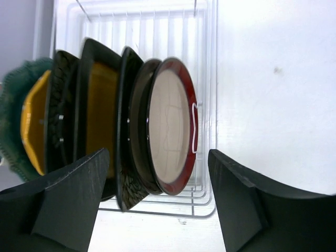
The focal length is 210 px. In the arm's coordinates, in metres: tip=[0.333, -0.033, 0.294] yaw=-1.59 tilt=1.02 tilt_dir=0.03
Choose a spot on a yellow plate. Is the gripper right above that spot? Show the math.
Yellow plate: pixel (32, 123)
Spot straight below the gripper: (171, 154)
Offset right in the image: about -0.172 m
Offset up in the image: about 0.038 m
Image right, in the arm's axes = (cos(yaw), sin(yaw)) = (cos(-1.59), sin(-1.59)) = (-0.019, -1.000)
Image up, in the arm's axes = (-sin(yaw), cos(yaw)) = (1.000, -0.019)
Move = offset right * image right + offset up * image up = -0.172 * (-0.019, -1.000) + 0.038 * (1.000, -0.019) = (0.041, 0.171) m
Goal = tip + move = (0.333, -0.033) + (0.041, 0.171) = (0.374, 0.138) m
Length of the move = sqrt(0.041^2 + 0.171^2) = 0.176 m
Lined up (within 0.02 m)? 0.176 >= 0.02, so no
